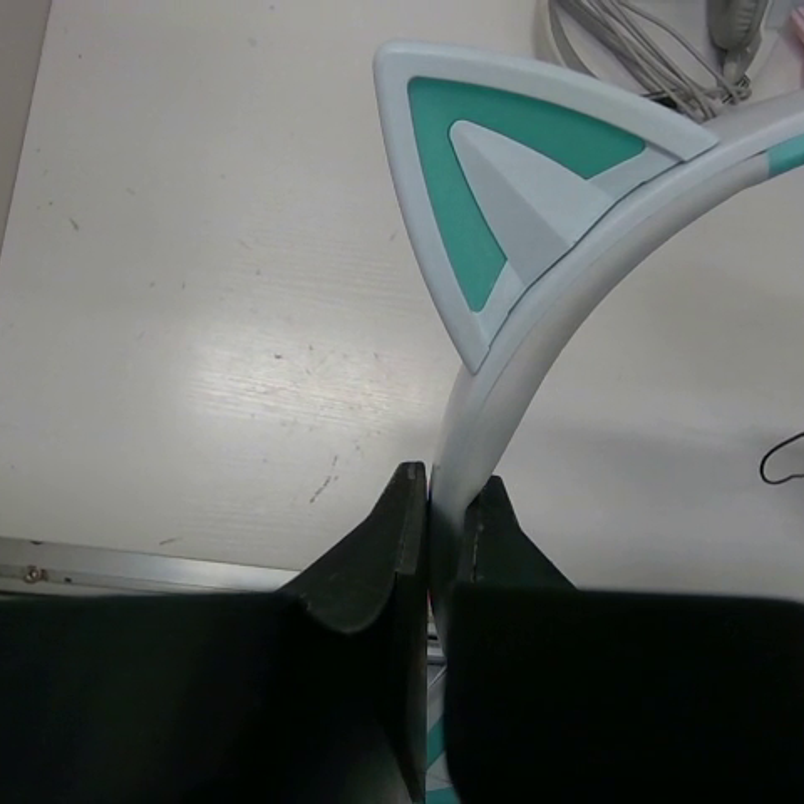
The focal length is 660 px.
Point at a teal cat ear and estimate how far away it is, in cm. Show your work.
Pixel: (511, 151)
Edges: (394, 44), (579, 238)
Span in the image = √((579 − 394)² + (238 − 44)²) = 268 px
True span ≈ 4.0 cm
Distance = focal length × true span / span in the image = 660 × 4.0 / 268 = 9.9 cm
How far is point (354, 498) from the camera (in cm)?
51.0
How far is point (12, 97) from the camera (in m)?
0.482
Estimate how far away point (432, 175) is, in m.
0.102
